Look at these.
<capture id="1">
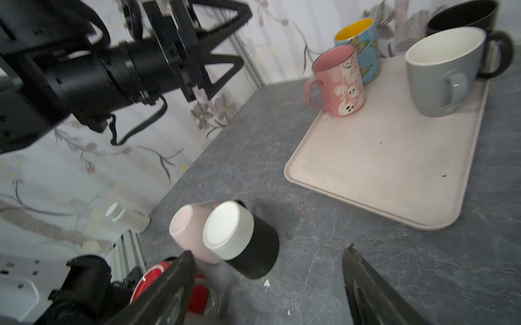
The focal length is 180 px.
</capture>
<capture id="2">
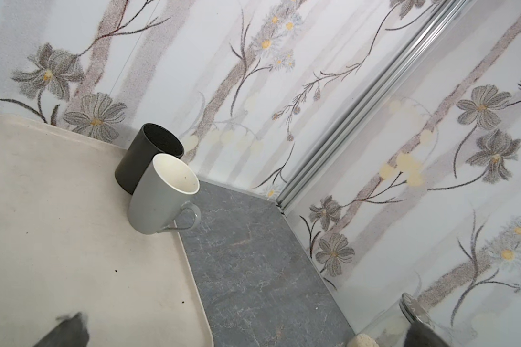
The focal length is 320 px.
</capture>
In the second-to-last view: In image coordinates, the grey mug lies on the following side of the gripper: right.
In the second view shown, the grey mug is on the left.
